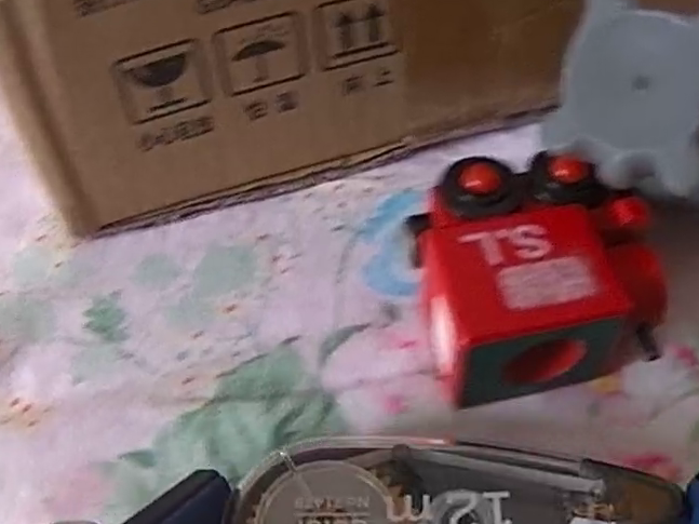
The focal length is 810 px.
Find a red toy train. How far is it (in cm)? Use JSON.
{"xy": [543, 285], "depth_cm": 15.8}
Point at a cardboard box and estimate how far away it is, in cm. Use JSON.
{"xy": [213, 66], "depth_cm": 17.8}
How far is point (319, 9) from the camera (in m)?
0.178
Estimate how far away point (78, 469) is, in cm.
15.9
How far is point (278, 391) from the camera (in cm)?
17.4
